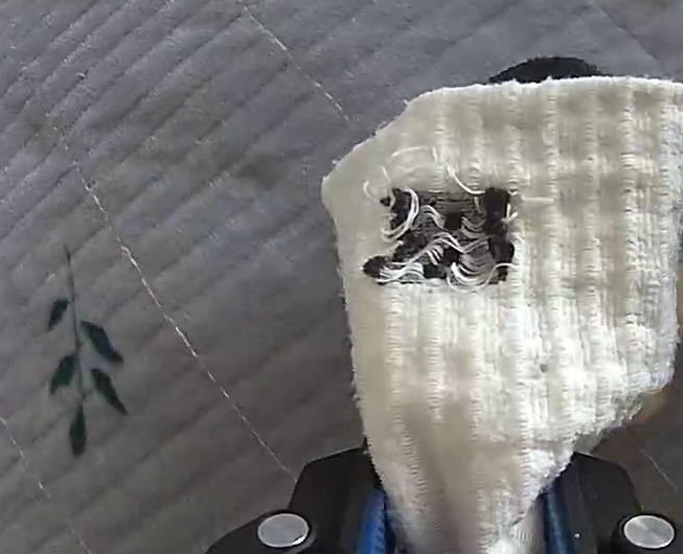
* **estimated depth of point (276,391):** 164 mm
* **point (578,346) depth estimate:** 90 mm
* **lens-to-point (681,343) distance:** 140 mm
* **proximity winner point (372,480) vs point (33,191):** Point (372,480)
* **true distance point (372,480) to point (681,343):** 92 mm
